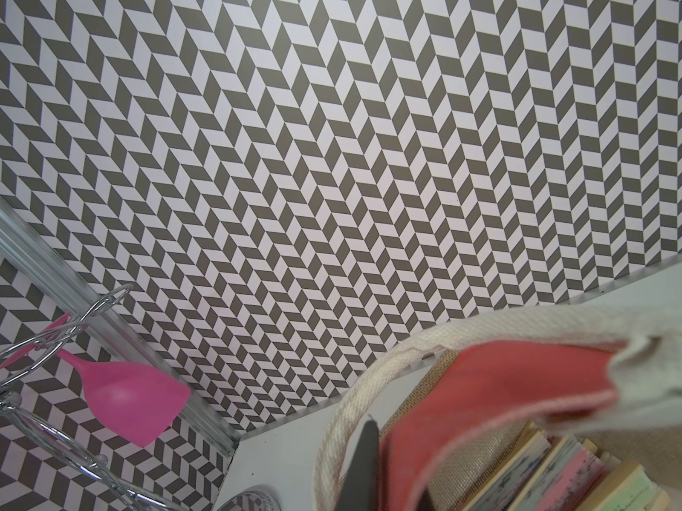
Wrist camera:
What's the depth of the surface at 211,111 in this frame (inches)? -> 14.2 inches
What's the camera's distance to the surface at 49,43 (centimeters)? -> 34.4 centimeters
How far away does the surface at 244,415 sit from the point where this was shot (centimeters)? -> 55.2 centimeters
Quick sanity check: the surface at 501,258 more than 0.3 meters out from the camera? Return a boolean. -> True
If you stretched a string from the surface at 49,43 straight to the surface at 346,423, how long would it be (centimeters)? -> 47.9 centimeters
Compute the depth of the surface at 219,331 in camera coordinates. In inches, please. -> 18.9 inches
